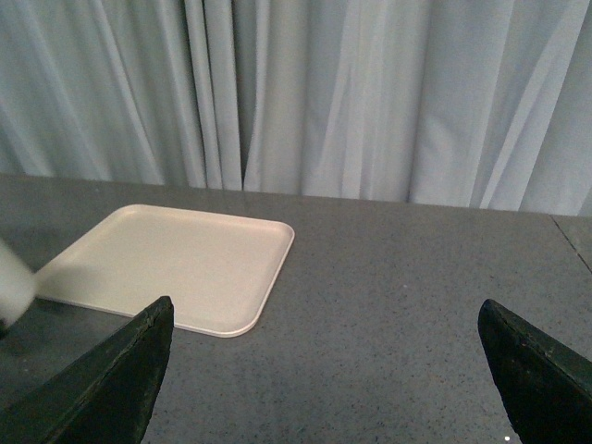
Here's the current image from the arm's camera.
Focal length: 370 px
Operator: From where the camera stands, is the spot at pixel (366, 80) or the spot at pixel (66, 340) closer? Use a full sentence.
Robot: From the camera's viewpoint, the closer of the spot at pixel (366, 80) and the spot at pixel (66, 340) is the spot at pixel (66, 340).
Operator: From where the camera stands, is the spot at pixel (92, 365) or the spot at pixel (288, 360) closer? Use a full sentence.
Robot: From the camera's viewpoint, the closer of the spot at pixel (92, 365) and the spot at pixel (288, 360) is the spot at pixel (92, 365).
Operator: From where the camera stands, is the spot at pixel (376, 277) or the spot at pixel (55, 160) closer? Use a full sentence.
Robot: From the camera's viewpoint, the closer of the spot at pixel (376, 277) and the spot at pixel (55, 160) is the spot at pixel (376, 277).
